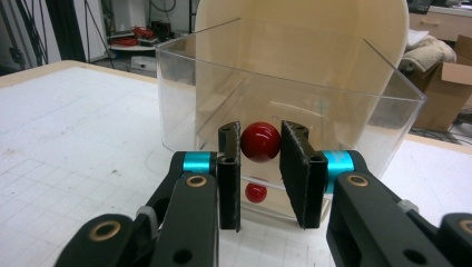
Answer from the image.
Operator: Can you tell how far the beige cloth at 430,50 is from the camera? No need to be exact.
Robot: The depth is 152 cm.
